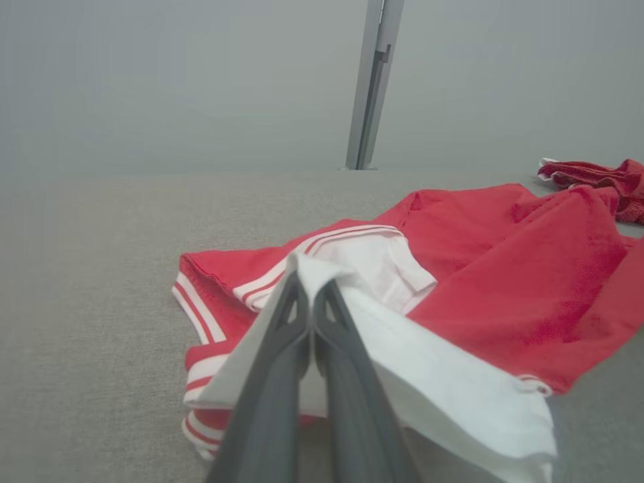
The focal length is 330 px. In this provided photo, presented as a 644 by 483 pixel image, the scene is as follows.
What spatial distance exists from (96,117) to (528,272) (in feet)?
2.498

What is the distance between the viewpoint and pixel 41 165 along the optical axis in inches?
25.99

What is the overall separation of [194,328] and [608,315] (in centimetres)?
26.8

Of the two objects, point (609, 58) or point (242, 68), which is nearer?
point (242, 68)

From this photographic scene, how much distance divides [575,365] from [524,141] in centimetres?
89.5

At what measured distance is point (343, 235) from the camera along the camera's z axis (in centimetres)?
26.6

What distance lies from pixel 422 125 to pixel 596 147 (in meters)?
0.589

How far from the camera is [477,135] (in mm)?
868

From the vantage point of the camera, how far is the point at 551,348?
0.666 ft

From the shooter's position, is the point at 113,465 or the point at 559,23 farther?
the point at 559,23

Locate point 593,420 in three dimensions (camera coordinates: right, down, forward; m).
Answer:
(0.175, 0.115, 0.202)

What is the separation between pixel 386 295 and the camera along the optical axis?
23.3 cm

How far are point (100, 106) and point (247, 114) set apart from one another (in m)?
0.280

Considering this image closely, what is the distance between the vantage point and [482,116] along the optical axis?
32.90 inches

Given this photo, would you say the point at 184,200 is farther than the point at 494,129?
No

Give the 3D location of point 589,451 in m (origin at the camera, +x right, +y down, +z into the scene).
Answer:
(0.163, 0.127, 0.188)

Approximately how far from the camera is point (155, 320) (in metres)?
0.225

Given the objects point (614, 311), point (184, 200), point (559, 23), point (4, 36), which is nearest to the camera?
point (614, 311)

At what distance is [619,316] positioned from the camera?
197mm

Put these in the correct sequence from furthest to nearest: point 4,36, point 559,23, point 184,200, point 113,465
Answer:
1. point 559,23
2. point 4,36
3. point 184,200
4. point 113,465

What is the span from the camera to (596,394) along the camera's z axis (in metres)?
0.216

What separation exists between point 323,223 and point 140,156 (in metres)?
0.553

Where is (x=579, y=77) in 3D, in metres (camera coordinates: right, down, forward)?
(0.646, -0.413, 0.824)
